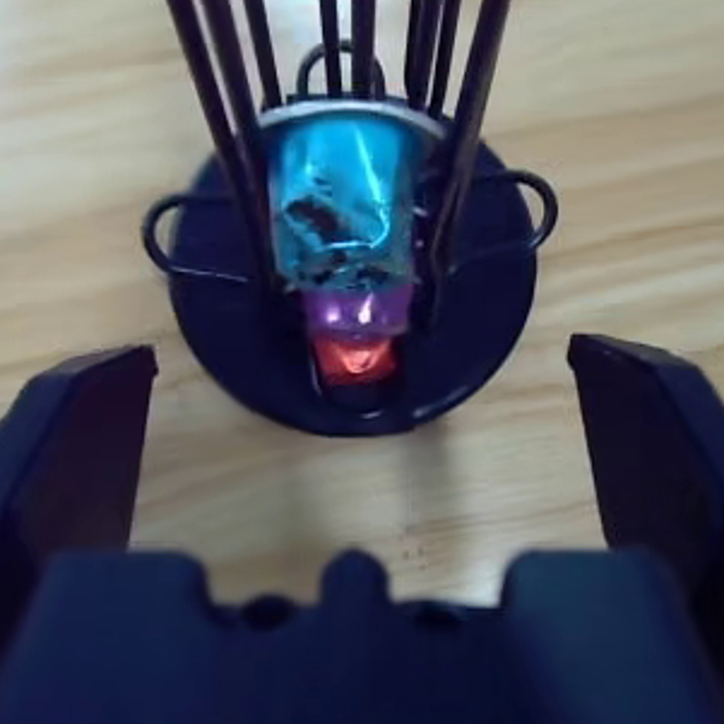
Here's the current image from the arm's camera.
[request] the blue foil capsule at (345, 164) how wide
(A) 24mm
(B) 41mm
[reply] (A)
[request] What distance separates the blue foil capsule at (345, 164) from the camera?
(A) 32mm
(B) 61mm
(C) 17mm
(D) 115mm
[reply] (D)
